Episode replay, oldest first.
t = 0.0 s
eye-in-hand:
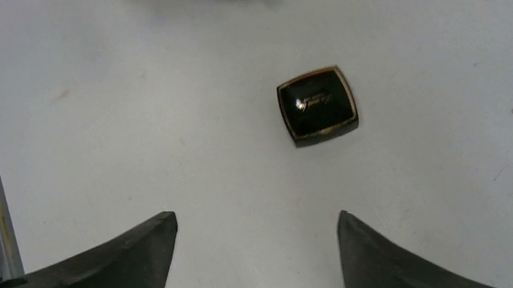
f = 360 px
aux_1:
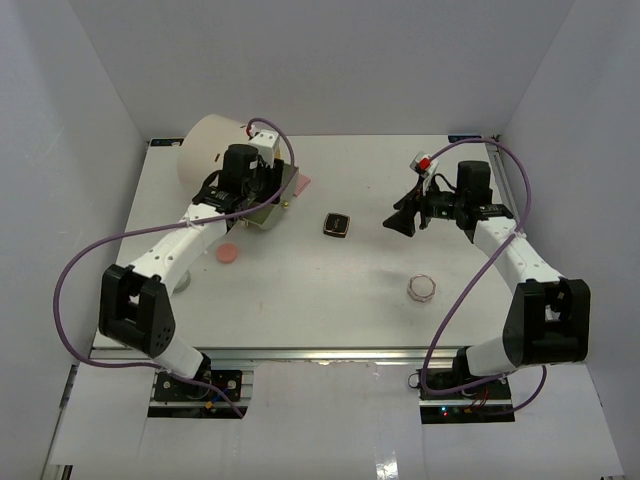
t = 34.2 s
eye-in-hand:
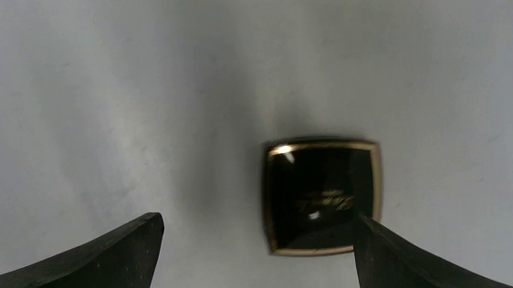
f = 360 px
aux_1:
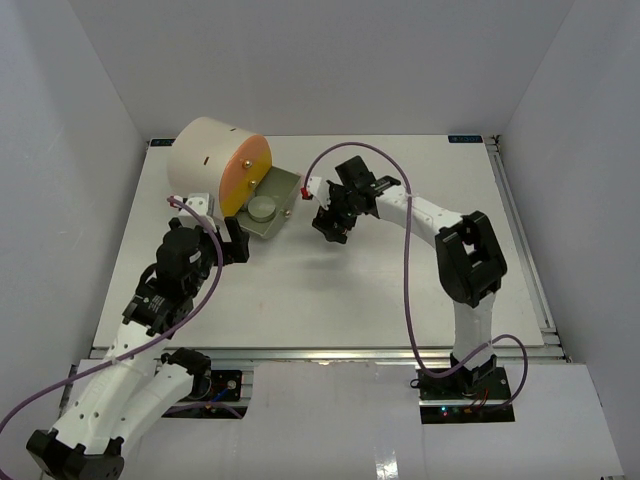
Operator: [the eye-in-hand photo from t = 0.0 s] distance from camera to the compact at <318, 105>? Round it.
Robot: About 33 centimetres
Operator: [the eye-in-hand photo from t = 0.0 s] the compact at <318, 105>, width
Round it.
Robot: About 7 centimetres
